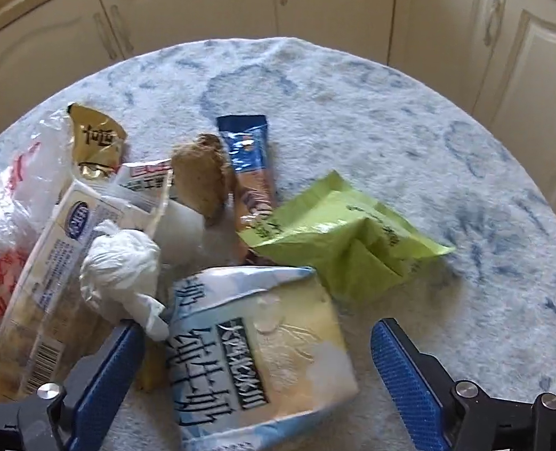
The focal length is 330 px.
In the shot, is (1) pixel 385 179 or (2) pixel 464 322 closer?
(2) pixel 464 322

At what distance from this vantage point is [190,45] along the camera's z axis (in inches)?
10.91

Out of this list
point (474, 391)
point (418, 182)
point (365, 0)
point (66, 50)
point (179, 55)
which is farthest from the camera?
point (365, 0)

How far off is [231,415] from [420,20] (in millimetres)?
1076

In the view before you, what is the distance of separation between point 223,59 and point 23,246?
213 mm

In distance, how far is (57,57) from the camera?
1.888 ft

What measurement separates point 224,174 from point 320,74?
130mm

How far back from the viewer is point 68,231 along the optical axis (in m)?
0.127

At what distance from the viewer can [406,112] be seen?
0.662 feet

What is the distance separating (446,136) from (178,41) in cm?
74.2

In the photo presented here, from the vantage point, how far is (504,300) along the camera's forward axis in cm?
12.9

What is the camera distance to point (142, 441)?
10.8 centimetres

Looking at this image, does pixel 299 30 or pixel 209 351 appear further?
pixel 299 30

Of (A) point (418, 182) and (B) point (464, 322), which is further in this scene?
(A) point (418, 182)

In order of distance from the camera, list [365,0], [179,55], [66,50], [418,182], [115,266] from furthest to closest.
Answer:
[365,0], [66,50], [179,55], [418,182], [115,266]

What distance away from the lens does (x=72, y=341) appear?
115mm

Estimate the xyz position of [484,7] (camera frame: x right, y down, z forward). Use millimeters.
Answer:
(520, -538, 557)

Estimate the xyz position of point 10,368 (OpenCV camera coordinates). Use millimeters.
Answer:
(-108, 58, 91)

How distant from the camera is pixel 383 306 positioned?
13.4 centimetres

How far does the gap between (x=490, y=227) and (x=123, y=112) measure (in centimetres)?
26.3

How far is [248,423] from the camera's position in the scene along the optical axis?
3.59 inches

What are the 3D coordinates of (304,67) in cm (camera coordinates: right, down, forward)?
(2.2, -12.4, 23.6)

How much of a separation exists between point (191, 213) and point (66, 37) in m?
0.745
